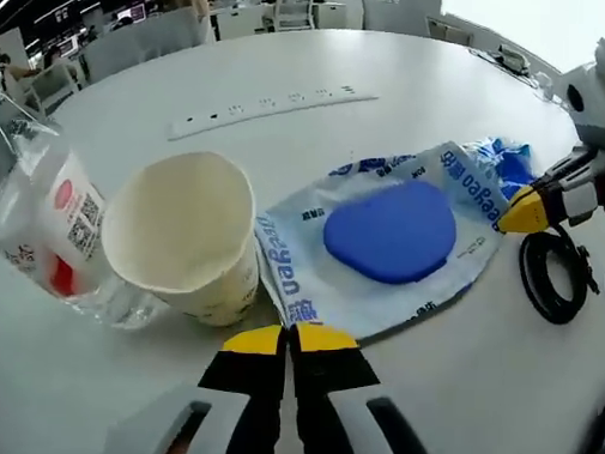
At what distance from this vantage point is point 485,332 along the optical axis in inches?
5.12

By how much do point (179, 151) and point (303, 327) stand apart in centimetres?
22.8

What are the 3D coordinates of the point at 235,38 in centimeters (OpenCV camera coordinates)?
(-20.4, -58.9, 61.5)

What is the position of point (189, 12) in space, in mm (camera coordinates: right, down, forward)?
(-384, -745, 578)

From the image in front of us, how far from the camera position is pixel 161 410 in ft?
0.158

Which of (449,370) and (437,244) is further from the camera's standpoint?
(437,244)

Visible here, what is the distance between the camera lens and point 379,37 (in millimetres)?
653

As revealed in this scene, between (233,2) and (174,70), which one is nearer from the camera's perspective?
(174,70)

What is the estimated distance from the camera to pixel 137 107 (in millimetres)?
331

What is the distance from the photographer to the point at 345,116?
0.282 m

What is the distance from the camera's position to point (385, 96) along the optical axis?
0.326 m

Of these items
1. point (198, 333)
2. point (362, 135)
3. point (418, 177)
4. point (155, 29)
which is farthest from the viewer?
point (155, 29)

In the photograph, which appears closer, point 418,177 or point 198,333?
point 198,333

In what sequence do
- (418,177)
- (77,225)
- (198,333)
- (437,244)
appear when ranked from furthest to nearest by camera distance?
(418,177) > (437,244) > (198,333) > (77,225)

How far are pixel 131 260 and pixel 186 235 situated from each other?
3.9 cm

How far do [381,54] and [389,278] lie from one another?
1.899 feet

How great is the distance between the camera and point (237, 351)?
0.279 feet

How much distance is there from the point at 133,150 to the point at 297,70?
12.01 inches

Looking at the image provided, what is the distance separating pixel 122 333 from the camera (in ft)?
0.418

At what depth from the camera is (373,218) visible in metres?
0.173

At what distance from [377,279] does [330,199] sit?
69mm

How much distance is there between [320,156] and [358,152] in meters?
0.039

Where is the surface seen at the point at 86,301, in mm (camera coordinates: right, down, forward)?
(-103, 38, 85)
